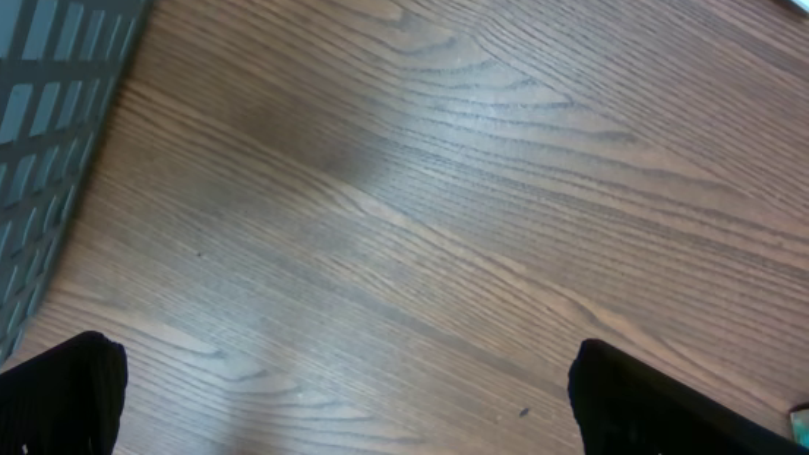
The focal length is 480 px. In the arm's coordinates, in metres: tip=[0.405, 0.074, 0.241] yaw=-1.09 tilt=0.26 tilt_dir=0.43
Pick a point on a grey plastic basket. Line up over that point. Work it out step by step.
Grey plastic basket: pixel (10, 6)
Going straight down, the gripper lands at: (338, 171)
Offset right in the picture ~ -0.113 m
Offset up in the picture ~ 0.082 m
Picture right, in the arm's axes = (cos(yaw), sin(yaw)) = (cos(-1.09), sin(-1.09)) = (0.462, -0.887)
Picture up, in the arm's axes = (-sin(yaw), cos(yaw)) = (0.887, 0.462)
Move = offset right * picture right + offset up * picture up = -0.113 * (0.462, -0.887) + 0.082 * (0.887, 0.462) = (0.021, 0.138) m
New position = tip + move = (0.405, 0.074) + (0.021, 0.138) = (0.426, 0.212) m
Distance to move = sqrt(0.021**2 + 0.138**2) = 0.140 m
Lined up already (within 0.02 m)? 0.140 >= 0.02, so no
